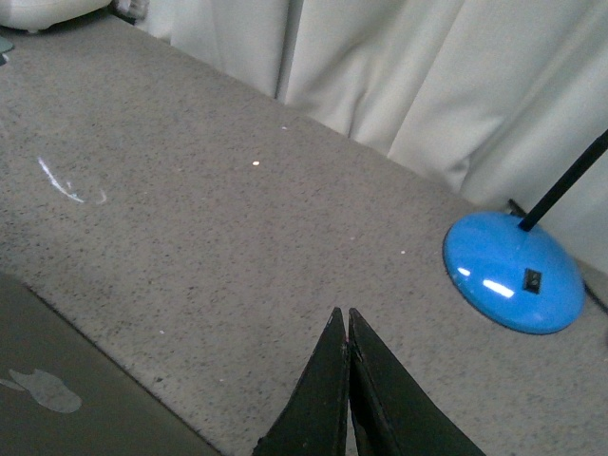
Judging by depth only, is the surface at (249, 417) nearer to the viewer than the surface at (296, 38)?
yes

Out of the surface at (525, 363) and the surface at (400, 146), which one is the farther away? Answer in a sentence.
Out of the surface at (525, 363) and the surface at (400, 146), the one further from the camera is the surface at (400, 146).

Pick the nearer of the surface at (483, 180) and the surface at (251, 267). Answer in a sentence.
In the depth comparison of the surface at (483, 180) and the surface at (251, 267), the closer one is the surface at (251, 267).

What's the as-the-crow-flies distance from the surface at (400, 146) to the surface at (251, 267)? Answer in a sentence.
Between the surface at (400, 146) and the surface at (251, 267), the distance is 242 millimetres.

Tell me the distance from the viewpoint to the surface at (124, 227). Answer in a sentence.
The distance between the lens and the surface at (124, 227) is 353 millimetres.

